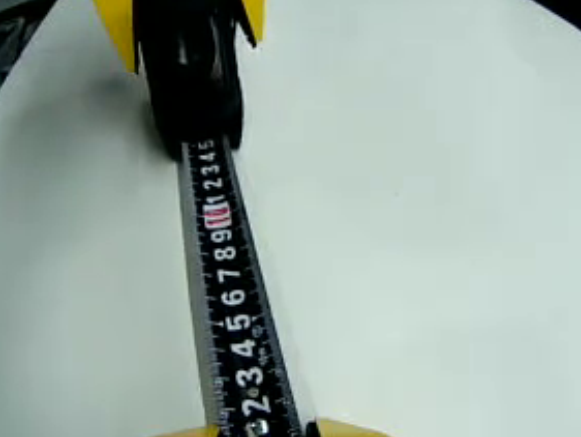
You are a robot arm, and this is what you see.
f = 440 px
Where along the depth axis is the case @ x=191, y=56, counting from the camera, in inches? Use a full sentence. The distance from the camera to the case @ x=191, y=56 is 7.1 inches.
Where along the depth axis is the blade @ x=236, y=322, counting from the camera, in inches? Use a full sentence. The distance from the camera to the blade @ x=236, y=322 is 5.6 inches.
Where along the depth axis is point x=395, y=106, counting from the camera, in inches? Use a full sentence. The distance from the camera to point x=395, y=106 is 9.7 inches.
Where along the depth axis is point x=307, y=307, counting from the camera, in inches? Use a full sentence. The distance from the camera to point x=307, y=307 is 6.2 inches.
Where along the depth axis is point x=482, y=106, counting from the camera, in inches? Use a full sentence. The distance from the camera to point x=482, y=106 is 9.8 inches.
Where along the depth axis is point x=534, y=359, counting from the camera, in inches? Use a full sentence. The distance from the camera to point x=534, y=359 is 5.4 inches.
Checking: how far is the blade @ x=236, y=322 from point x=534, y=359, in inches? Use a full sentence. The segment joining the blade @ x=236, y=322 and point x=534, y=359 has a length of 4.3 inches.
What's the distance from my viewpoint to point x=348, y=380, in inches? Use a full sentence. Point x=348, y=380 has a depth from the camera of 5.4 inches.
